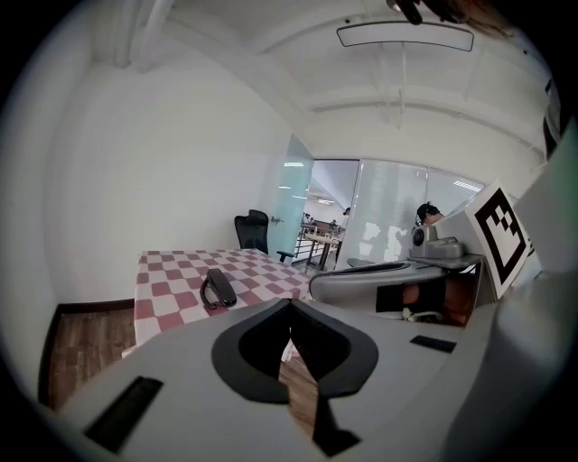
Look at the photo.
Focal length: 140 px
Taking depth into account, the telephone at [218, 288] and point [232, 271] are 0.25 metres apart.
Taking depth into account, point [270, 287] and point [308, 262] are 3.06 metres apart.
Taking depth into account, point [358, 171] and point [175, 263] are 2.61 metres apart.
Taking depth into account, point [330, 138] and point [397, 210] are 1.83 metres apart.
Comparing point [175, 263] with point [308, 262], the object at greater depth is point [308, 262].
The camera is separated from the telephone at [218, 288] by 0.40 metres.
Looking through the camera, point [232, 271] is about 0.64 metres away.
